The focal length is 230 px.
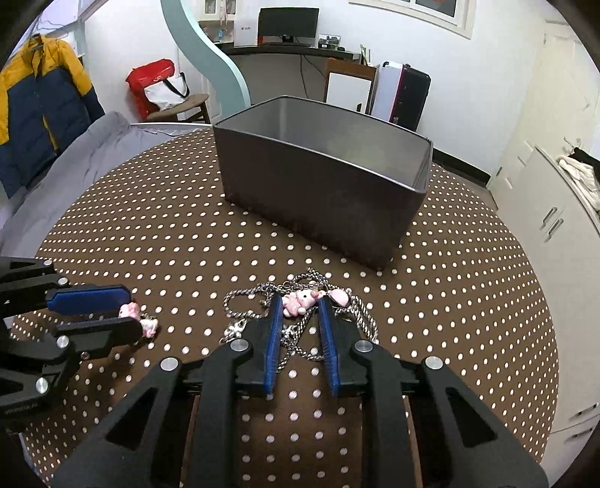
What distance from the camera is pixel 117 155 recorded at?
0.592 metres

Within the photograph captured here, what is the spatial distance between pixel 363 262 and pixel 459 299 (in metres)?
0.080

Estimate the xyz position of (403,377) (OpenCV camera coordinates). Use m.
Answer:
(0.034, 0.043, 0.062)

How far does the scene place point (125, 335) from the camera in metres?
0.087

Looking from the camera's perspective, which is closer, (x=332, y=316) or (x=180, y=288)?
(x=332, y=316)

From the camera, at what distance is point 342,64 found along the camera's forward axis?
1044mm

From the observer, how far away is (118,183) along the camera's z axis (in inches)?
7.71

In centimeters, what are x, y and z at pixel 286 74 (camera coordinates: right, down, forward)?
(-11.4, -153.0, 166.4)

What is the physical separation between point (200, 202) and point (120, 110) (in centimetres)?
162.1

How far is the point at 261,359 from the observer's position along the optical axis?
7.3 cm

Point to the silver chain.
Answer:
(244,297)

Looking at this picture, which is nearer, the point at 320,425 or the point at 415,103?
the point at 320,425

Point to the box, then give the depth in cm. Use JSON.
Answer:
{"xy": [319, 203], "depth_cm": 13.5}

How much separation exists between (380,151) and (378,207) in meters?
0.090

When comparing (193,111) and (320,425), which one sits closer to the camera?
(320,425)

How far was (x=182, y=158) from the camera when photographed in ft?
0.728

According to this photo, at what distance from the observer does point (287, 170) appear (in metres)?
0.129

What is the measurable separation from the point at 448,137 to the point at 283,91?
1.549 meters

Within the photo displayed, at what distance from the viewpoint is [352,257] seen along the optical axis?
152 mm
